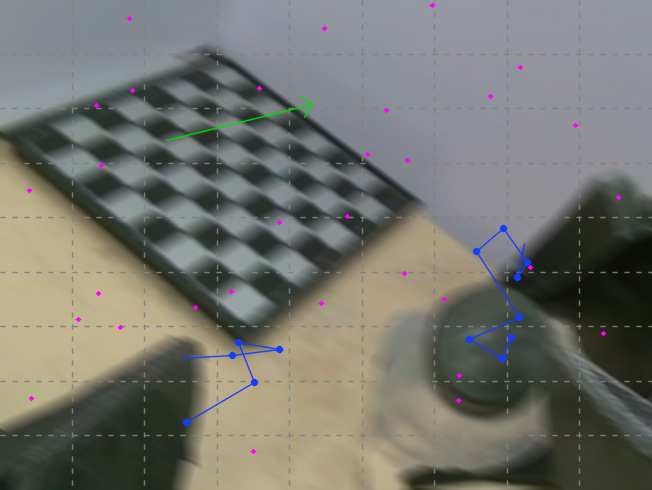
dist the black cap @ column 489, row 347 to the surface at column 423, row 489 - 104 millimetres
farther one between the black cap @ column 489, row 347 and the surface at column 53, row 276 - the surface at column 53, row 276
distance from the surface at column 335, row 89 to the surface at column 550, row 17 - 290 millimetres
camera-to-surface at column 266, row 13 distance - 911 millimetres
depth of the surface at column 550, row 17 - 695 millimetres
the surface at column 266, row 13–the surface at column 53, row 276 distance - 452 millimetres
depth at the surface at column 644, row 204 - 210 millimetres
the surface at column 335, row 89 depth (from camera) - 887 millimetres
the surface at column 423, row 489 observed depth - 247 millimetres
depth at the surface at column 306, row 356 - 655 millimetres
